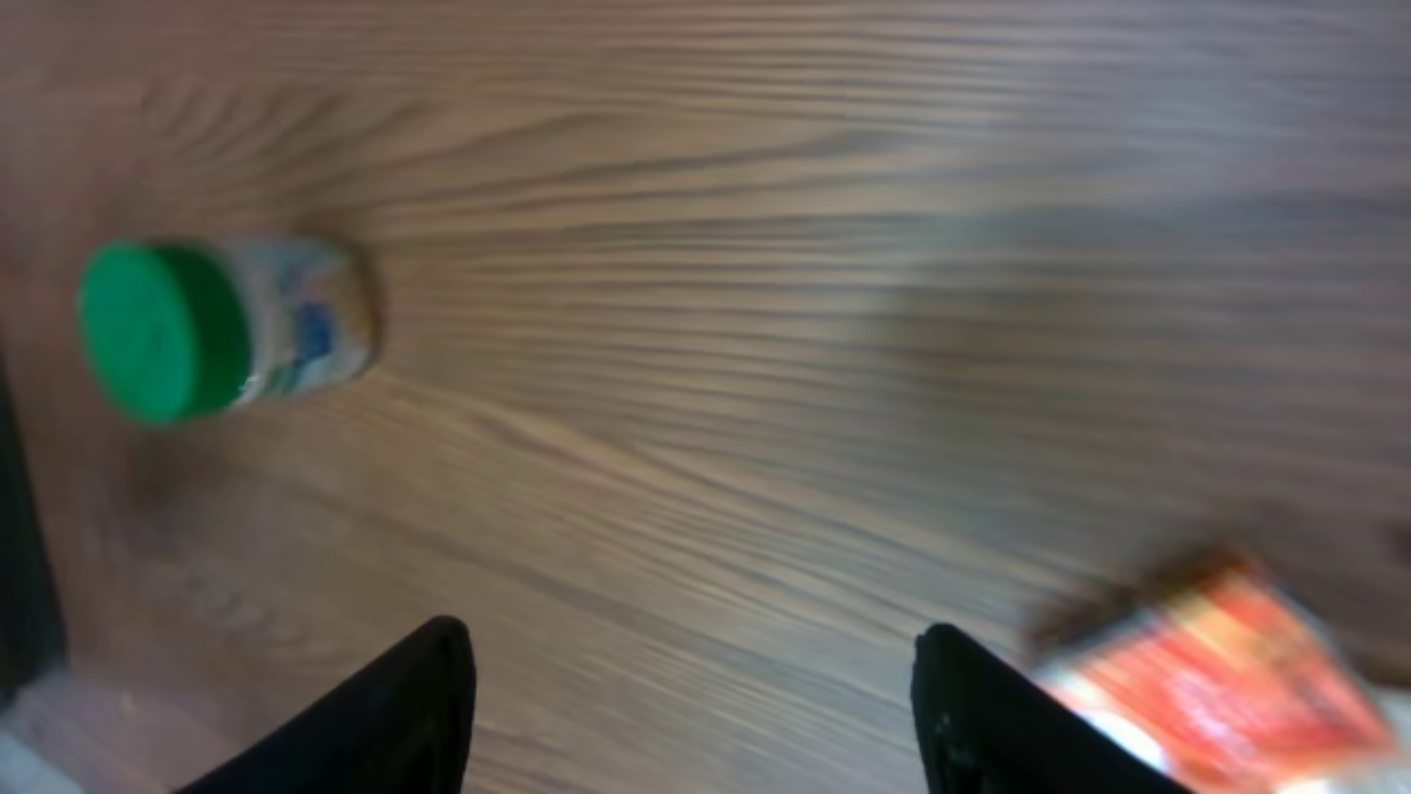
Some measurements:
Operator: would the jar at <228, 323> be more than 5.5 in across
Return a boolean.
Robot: False
